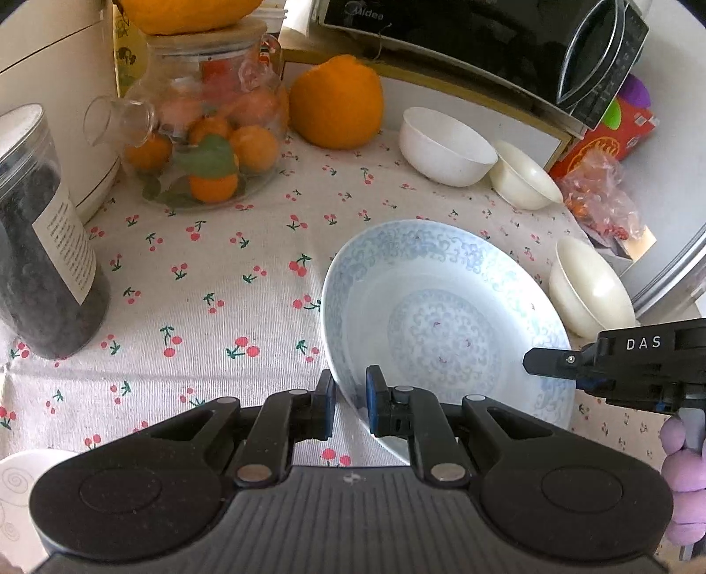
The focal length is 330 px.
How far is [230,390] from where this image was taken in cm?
15.5

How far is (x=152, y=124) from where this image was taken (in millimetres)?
151

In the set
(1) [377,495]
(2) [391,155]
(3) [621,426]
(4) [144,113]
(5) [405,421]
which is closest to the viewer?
(1) [377,495]

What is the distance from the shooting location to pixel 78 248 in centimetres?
11.9

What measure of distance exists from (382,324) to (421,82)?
33.2 cm

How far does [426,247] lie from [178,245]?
17.0cm

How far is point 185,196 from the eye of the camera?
0.209 meters

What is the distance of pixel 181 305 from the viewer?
0.567 feet

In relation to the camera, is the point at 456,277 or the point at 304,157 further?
the point at 304,157

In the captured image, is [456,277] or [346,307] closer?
[346,307]

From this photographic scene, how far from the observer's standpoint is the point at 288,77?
31.1 centimetres

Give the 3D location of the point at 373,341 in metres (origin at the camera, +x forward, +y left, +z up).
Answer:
(0.184, -0.012, -0.023)

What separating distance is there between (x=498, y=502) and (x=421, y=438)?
1.08 inches

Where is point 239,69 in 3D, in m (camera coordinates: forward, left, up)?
(0.169, 0.074, 0.152)

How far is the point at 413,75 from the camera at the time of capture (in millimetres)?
332

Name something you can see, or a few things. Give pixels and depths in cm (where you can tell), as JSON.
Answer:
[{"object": "snack bag", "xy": [605, 198], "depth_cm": 54.1}, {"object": "white bowl", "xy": [446, 146]}, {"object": "blue-patterned plate", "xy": [446, 326], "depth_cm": 20.8}, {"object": "dark-filled canister", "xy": [44, 247]}, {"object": "large cream plate", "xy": [591, 291], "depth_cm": 27.7}, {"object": "black microwave", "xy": [485, 39], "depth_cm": 26.2}]

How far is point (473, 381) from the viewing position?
190mm

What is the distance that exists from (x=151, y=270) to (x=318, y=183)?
152mm
